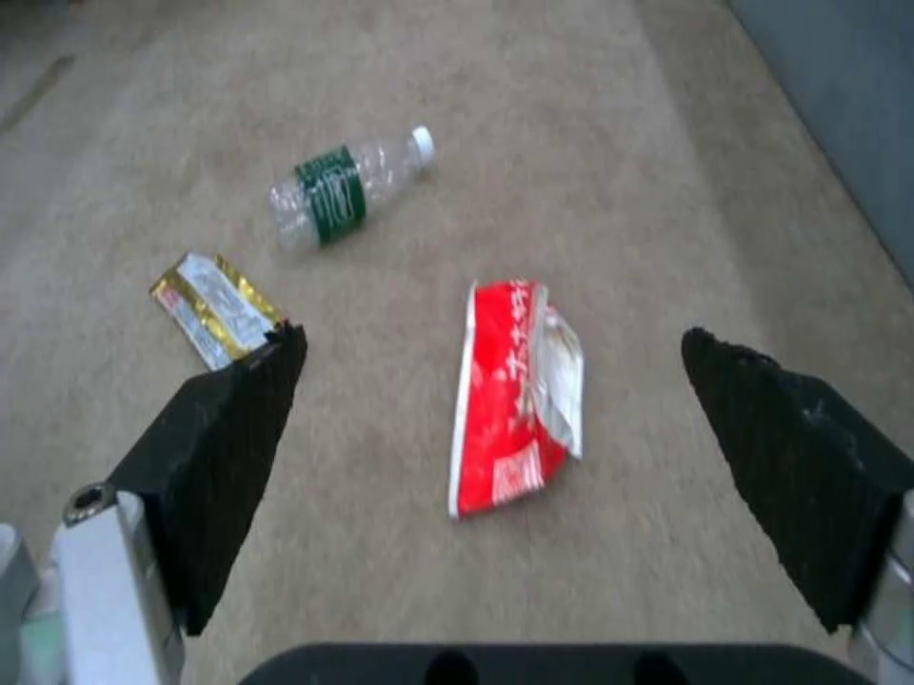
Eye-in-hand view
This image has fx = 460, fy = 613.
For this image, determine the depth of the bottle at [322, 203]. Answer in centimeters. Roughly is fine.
45 cm
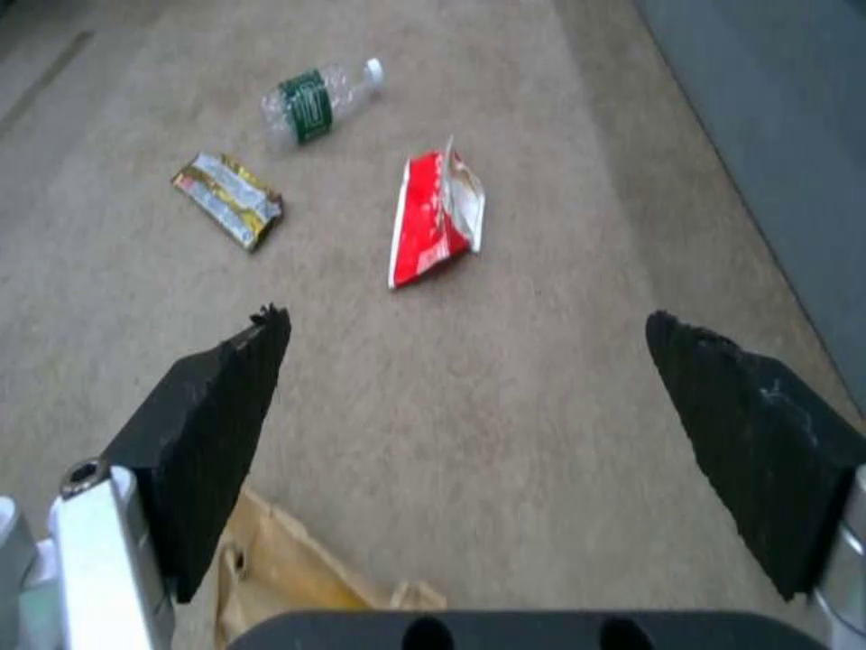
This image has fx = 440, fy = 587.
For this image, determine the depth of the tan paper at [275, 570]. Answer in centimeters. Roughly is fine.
28 cm
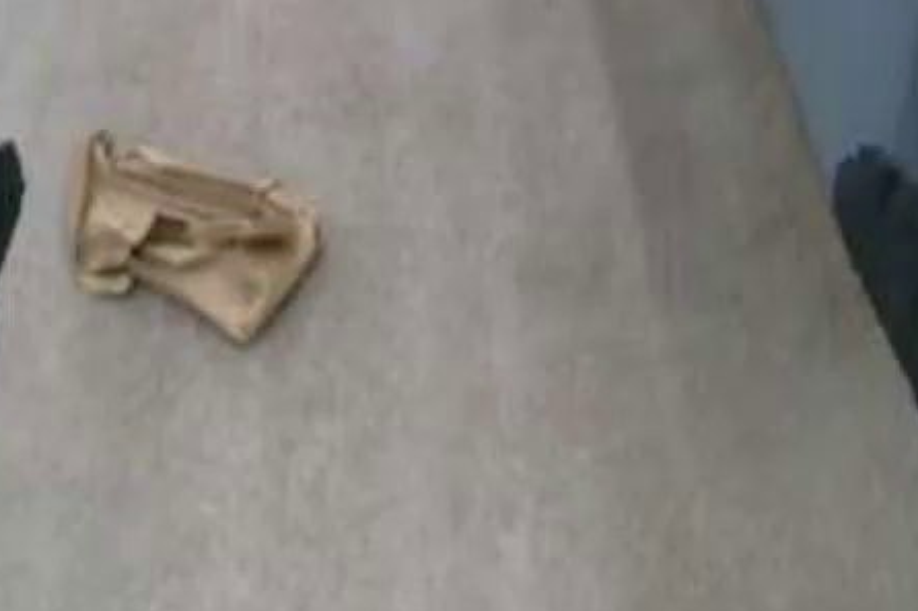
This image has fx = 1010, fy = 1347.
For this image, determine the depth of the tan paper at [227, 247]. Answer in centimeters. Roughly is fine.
62 cm
